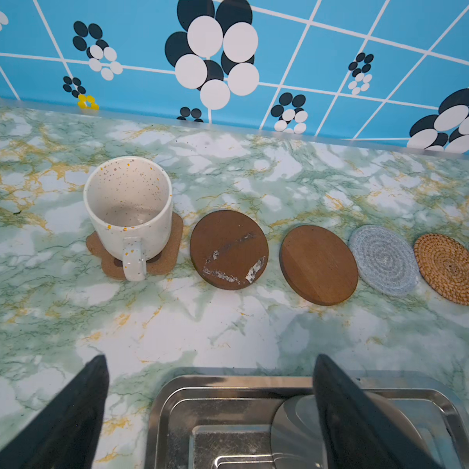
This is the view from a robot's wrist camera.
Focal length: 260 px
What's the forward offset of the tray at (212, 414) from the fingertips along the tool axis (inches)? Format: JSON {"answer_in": 3.7}
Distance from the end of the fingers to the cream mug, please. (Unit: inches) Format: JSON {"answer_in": 10.6}
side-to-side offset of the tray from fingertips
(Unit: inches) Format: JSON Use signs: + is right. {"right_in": 0.2}
